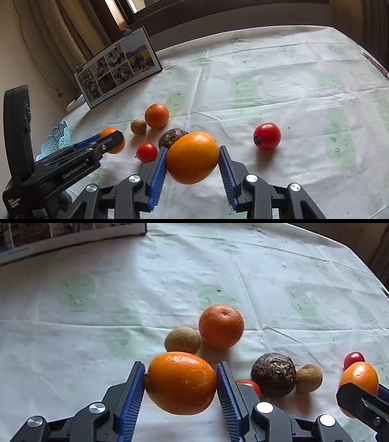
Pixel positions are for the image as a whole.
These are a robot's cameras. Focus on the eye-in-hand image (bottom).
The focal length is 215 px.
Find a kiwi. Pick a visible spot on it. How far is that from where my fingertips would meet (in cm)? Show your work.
Where the fingertips would meet: pixel (178, 370), depth ~ 13.1 cm
Kiwi: pixel (182, 340), depth ~ 16.3 cm
Forward = object depth - fingertip depth = 16.3 - 13.1 = 3.2 cm
Right of the fingertips ~ 0.3 cm
Down from the fingertips ~ -1.5 cm
Total distance = sqrt(forward**2 + right**2 + down**2) = sqrt(3.2**2 + 0.3**2 + (-1.5)**2) = 3.5 cm
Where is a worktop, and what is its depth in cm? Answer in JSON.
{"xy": [77, 312], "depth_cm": 19.2}
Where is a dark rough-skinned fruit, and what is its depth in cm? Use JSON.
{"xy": [274, 375], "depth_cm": 14.8}
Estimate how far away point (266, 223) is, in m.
0.403
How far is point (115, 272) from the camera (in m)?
0.240
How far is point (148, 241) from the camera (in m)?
0.300
